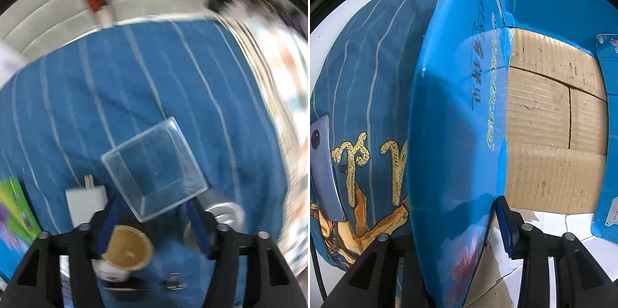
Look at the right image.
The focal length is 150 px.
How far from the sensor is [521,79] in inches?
7.88

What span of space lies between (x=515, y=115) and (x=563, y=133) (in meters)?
0.093

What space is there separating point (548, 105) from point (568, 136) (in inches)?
2.51

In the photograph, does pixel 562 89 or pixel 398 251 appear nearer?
pixel 398 251

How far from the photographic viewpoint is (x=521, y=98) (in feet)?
0.664

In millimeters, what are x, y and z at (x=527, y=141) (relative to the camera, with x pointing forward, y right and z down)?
(204, 96, -20)

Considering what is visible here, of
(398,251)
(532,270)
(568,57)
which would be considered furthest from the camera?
(568,57)

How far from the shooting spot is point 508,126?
0.668 feet

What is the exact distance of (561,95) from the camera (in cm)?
20.1

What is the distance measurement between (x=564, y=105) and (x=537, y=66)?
82mm

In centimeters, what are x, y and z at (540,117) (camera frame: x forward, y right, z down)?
(20.4, 12.0, -6.0)

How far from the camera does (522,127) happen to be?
0.670ft

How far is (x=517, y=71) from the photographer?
19.8 centimetres

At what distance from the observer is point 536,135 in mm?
204

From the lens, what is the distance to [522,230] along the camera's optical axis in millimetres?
70

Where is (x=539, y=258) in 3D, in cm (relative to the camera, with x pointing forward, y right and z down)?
(4.6, 3.4, 4.7)

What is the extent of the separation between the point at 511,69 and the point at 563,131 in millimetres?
135

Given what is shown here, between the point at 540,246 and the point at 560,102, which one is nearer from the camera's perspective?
the point at 540,246

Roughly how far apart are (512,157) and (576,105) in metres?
0.168

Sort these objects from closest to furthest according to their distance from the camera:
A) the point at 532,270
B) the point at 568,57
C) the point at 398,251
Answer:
the point at 532,270 → the point at 398,251 → the point at 568,57

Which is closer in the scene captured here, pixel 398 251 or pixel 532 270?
pixel 532 270

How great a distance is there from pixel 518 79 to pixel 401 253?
0.255 meters

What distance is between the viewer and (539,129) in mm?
204
